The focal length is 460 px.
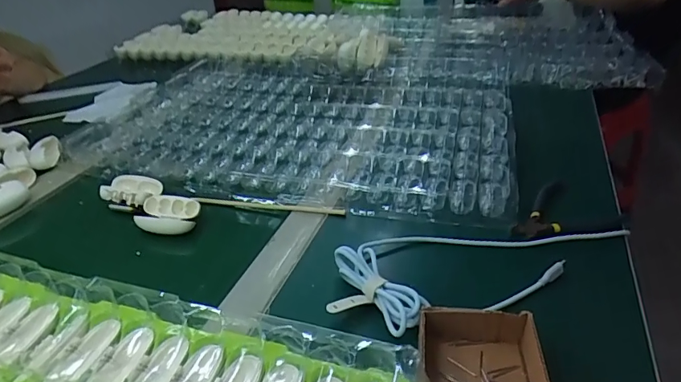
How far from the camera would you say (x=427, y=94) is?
74.3 centimetres

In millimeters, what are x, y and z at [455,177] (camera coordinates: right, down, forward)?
(137, -16, 543)

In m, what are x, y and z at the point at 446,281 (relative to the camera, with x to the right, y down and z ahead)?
(0.106, 0.090, 0.454)

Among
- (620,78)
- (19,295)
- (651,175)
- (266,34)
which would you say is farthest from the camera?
(651,175)

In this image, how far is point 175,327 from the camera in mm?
343

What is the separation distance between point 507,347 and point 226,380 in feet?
0.68

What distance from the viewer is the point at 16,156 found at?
0.60 metres

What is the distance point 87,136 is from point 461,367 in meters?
0.58

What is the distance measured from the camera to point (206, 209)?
1.785 ft

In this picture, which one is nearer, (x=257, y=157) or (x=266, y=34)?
(x=257, y=157)

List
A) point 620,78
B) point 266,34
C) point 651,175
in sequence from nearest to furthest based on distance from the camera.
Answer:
point 620,78
point 266,34
point 651,175

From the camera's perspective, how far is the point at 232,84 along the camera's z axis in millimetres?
819

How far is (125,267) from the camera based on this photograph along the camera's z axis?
491mm

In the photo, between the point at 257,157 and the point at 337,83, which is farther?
the point at 337,83

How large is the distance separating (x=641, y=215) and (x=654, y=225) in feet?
0.23

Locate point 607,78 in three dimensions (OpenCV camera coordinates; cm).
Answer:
(41.4, -17.5, 70.8)

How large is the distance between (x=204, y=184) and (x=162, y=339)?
0.807 feet

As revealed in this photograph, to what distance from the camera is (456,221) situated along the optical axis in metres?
0.48

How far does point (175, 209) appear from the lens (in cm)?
50.8

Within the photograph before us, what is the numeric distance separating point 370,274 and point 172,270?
238mm

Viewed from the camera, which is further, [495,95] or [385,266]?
[495,95]

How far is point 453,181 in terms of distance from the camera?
52.9 centimetres

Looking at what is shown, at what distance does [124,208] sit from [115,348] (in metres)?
0.22
